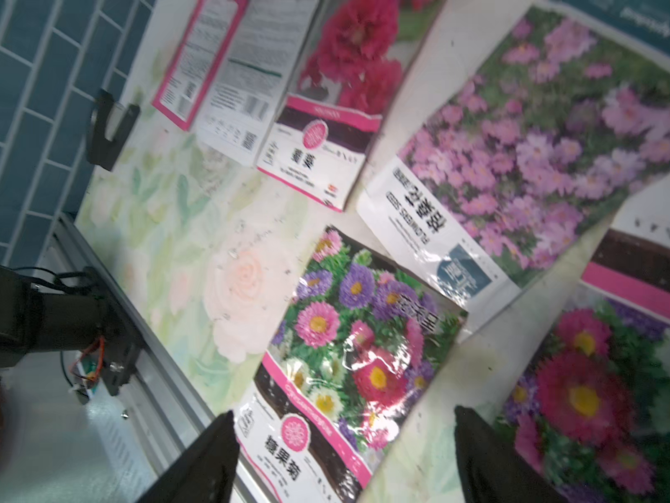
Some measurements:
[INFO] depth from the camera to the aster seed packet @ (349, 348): 18.6 centimetres
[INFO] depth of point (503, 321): 14.4 centimetres
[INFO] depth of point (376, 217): 19.3 centimetres
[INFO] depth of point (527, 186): 14.8 centimetres
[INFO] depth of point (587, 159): 13.6 centimetres
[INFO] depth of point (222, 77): 32.5 centimetres
